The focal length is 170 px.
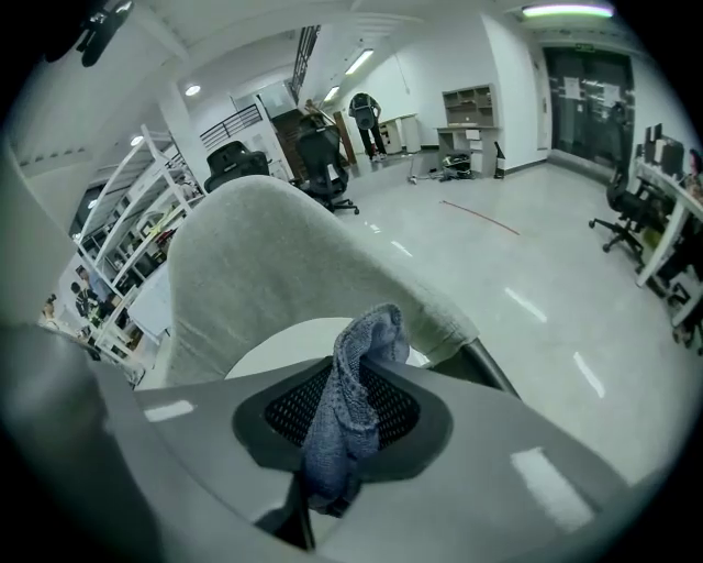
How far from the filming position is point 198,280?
0.745 feet

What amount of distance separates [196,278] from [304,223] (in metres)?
0.22

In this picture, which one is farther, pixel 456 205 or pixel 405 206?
pixel 405 206

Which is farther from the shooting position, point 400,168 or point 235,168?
point 400,168

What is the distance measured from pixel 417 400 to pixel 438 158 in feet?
10.91

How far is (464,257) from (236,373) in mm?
1237

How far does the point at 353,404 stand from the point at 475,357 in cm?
10.7

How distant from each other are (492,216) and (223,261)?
5.895ft

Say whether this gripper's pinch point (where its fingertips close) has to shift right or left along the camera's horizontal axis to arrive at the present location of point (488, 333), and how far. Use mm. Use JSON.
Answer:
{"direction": "right", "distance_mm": 639}

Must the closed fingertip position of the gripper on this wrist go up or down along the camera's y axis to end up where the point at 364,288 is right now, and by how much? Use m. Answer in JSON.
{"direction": "up", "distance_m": 0.038}

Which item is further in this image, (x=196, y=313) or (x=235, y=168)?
(x=235, y=168)

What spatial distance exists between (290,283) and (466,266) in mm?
1044

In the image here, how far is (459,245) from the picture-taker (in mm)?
1037

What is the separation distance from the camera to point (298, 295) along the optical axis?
0.881 feet

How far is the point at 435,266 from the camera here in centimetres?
98.4

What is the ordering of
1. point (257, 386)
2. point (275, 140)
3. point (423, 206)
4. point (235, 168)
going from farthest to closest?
1. point (275, 140)
2. point (423, 206)
3. point (235, 168)
4. point (257, 386)

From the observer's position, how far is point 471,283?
813mm

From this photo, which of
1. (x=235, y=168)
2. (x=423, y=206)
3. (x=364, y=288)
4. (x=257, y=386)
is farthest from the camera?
(x=423, y=206)

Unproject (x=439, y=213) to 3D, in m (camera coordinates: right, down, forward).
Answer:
(0.852, -0.589, 1.389)

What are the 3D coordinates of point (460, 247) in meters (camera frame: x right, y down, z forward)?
(0.778, -0.202, 1.022)

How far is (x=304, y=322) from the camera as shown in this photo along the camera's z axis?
313mm

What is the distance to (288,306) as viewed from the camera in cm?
28.4

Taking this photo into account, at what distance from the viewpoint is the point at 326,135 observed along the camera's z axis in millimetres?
1281

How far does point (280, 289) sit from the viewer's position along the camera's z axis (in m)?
0.26

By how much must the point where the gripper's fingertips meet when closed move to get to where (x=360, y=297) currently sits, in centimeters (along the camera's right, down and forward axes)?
(2.4, -2.5, 11.8)

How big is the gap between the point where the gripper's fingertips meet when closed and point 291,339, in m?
0.24

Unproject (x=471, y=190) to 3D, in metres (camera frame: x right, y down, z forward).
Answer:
(1.429, -1.000, 1.548)
